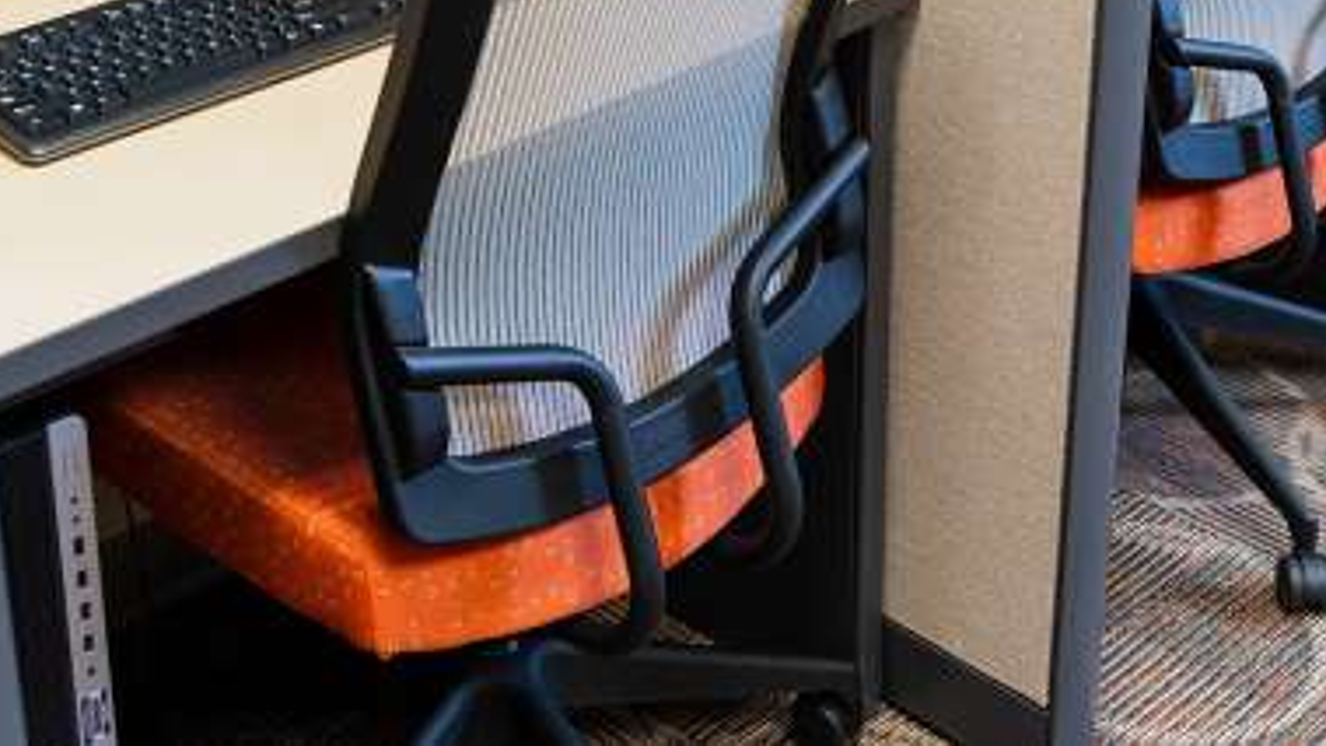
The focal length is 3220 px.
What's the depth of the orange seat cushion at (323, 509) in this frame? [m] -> 2.24 m.
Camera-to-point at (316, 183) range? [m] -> 2.17 m.
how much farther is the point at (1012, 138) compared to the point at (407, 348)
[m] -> 0.39 m.
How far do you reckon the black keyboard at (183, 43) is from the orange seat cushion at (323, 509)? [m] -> 0.36 m.
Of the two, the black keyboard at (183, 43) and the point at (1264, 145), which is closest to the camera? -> The black keyboard at (183, 43).
